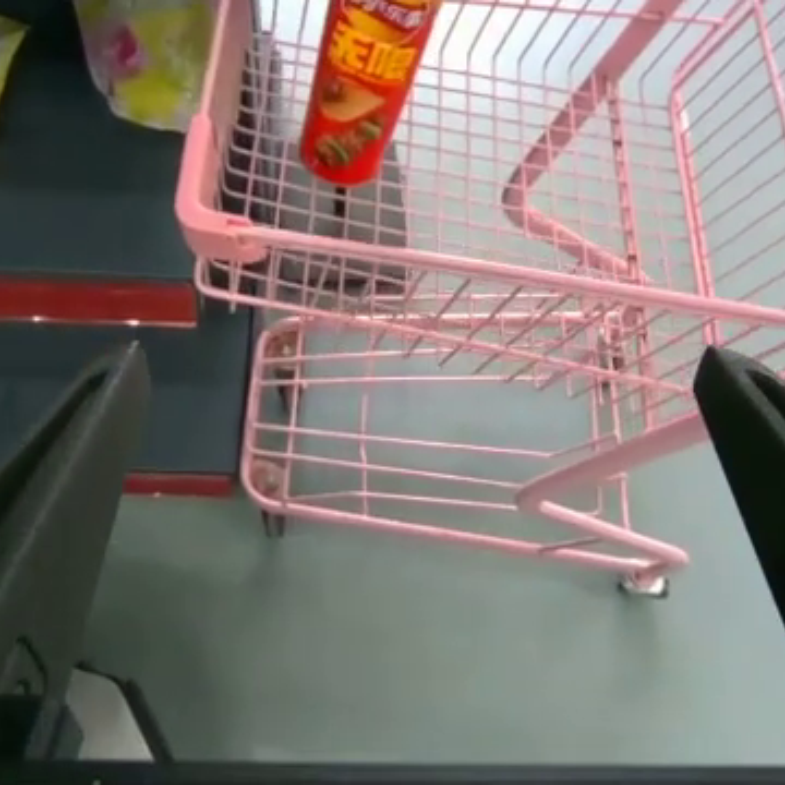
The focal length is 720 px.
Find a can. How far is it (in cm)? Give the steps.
Position in the image: (363, 64)
Edge pixels: (317, 66), (405, 98)
Size in the image = sqrt((405 - 317)^2 + (98 - 66)^2) = 94 px
Actual size: about 6.1 cm
Depth = focal length * actual size / size in the image = 720 * 6.1 / 94 = 46.7 cm
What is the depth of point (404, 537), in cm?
110.5
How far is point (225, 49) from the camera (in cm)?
45.0
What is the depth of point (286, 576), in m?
1.062
